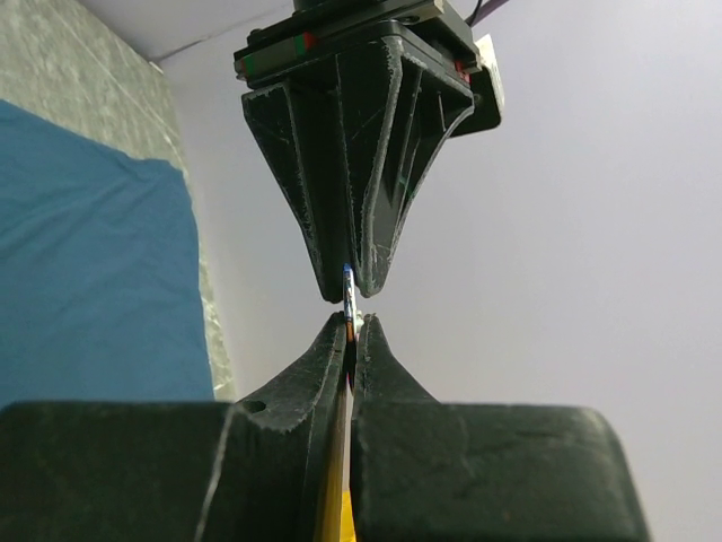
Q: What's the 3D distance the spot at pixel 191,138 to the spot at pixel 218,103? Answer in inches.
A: They're about 3.0 inches apart.
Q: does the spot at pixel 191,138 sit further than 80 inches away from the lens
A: no
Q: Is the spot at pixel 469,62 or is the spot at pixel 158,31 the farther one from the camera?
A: The spot at pixel 158,31, I'd say.
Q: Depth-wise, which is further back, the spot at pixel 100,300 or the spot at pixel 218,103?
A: The spot at pixel 218,103 is further.
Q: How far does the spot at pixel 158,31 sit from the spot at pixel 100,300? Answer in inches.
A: ~19.7 inches
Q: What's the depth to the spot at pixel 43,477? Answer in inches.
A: The camera is 1.2 inches from the spot at pixel 43,477.
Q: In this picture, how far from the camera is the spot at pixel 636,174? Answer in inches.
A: Estimated at 24.8 inches.
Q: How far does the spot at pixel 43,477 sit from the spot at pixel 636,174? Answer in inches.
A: They're about 29.1 inches apart.
